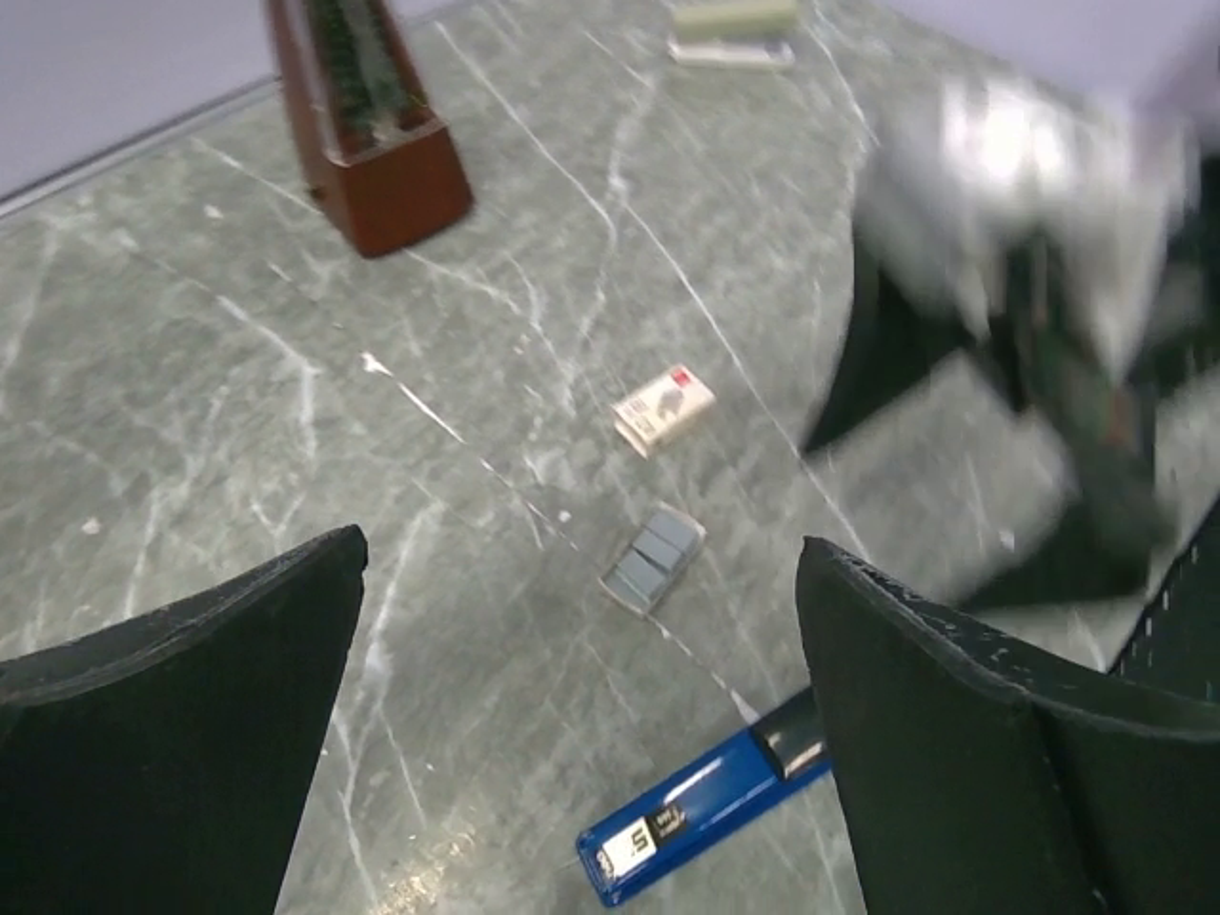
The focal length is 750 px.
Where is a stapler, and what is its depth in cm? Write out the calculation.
Pixel: (734, 33)
Endpoints: (671, 35), (784, 35)
Size in pixels = 784 - 671 = 113 px
Physical size ≈ 9.6 cm
Depth = focal length · physical size / size in pixels = 750 · 9.6 / 113 = 63.7 cm
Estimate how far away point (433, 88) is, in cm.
61.9
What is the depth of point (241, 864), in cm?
10.2
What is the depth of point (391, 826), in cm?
33.0
